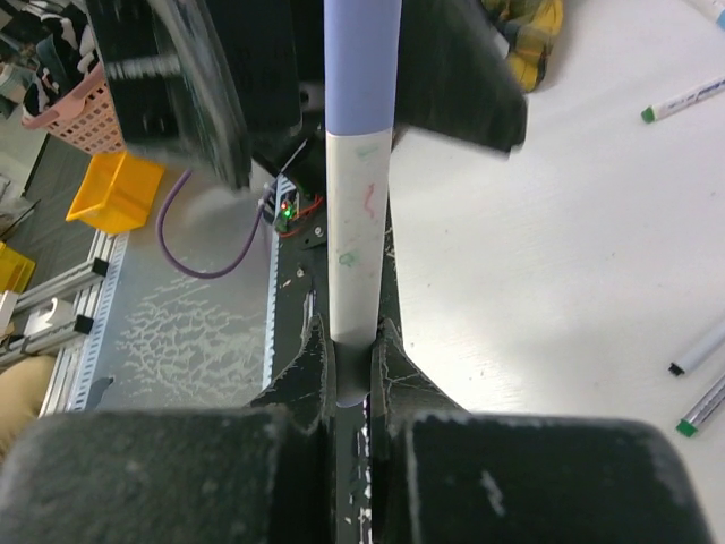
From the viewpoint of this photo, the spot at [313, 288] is 49.5 centimeters away.
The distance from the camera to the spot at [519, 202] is 41.4 centimeters.
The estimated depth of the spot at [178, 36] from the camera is 8.8 centimeters.
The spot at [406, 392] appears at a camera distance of 8.5 centimeters.
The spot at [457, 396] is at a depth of 37.0 centimeters.
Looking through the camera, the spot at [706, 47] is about 38.1 centimeters away.
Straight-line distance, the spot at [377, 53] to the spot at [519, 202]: 37.2 centimeters.
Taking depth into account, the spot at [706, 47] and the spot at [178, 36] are 47.0 centimeters apart.
